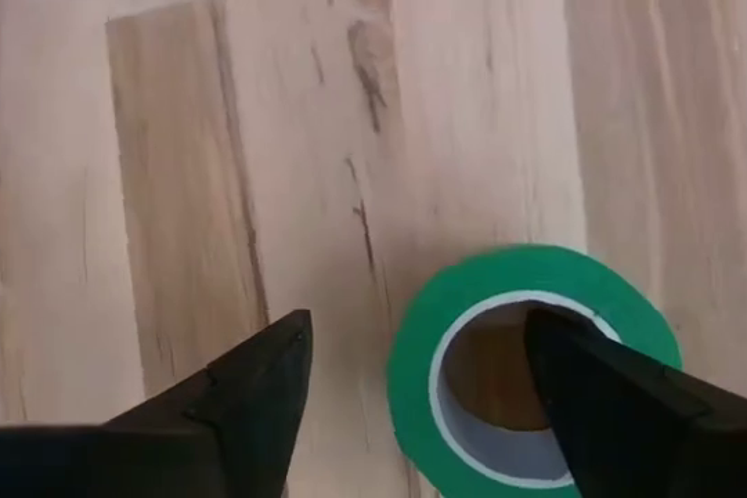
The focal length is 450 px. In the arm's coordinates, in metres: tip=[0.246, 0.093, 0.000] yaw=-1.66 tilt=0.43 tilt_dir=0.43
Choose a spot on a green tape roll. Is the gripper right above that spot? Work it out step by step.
Green tape roll: pixel (472, 455)
Where the gripper would land: (424, 327)
Offset right in the picture ≈ 0.011 m
Offset up in the picture ≈ -0.025 m
Picture right, in the arm's axes = (cos(yaw), sin(yaw)) = (cos(-1.66), sin(-1.66)) = (-0.089, -0.996)
Picture up, in the arm's axes = (-sin(yaw), cos(yaw)) = (0.996, -0.089)
Move = offset right × picture right + offset up × picture up = 0.011 × (-0.089, -0.996) + (-0.025) × (0.996, -0.089) = (-0.026, -0.009) m
Goal = tip + move = (0.246, 0.093) + (-0.026, -0.009) = (0.220, 0.084) m
Distance to move = √((-0.026)² + (-0.009)²) = 0.028 m
Lined up (within 0.02 m)? 0.028 ≥ 0.02, so no
